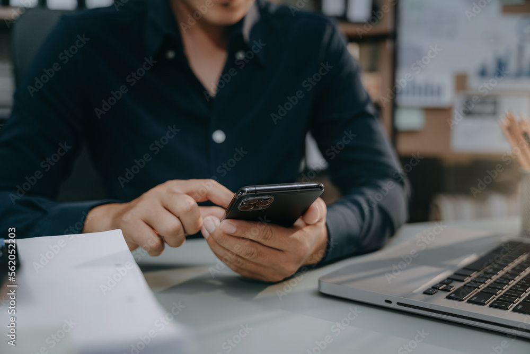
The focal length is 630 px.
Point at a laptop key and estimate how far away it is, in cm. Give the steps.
Pixel: (461, 293)
Endpoints: (445, 298), (476, 288)
Size in pixels = √((476 - 445)² + (298 - 288)²) = 33 px
True size ≈ 2.5 cm
Distance = focal length × true size / size in pixels = 630 × 2.5 / 33 = 47.7 cm
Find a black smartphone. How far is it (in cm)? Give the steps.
Pixel: (273, 202)
Endpoints: (224, 212), (321, 193)
Size in pixels = √((321 - 224)² + (212 - 193)²) = 99 px
True size ≈ 7.8 cm
Distance = focal length × true size / size in pixels = 630 × 7.8 / 99 = 49.6 cm
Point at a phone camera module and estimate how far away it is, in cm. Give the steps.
Pixel: (255, 203)
Endpoints: (237, 207), (273, 199)
Size in pixels = √((273 - 237)² + (207 - 199)²) = 37 px
True size ≈ 2.9 cm
Distance = focal length × true size / size in pixels = 630 × 2.9 / 37 = 49.4 cm
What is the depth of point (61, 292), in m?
0.41
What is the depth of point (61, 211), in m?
0.62
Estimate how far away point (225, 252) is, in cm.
55.2
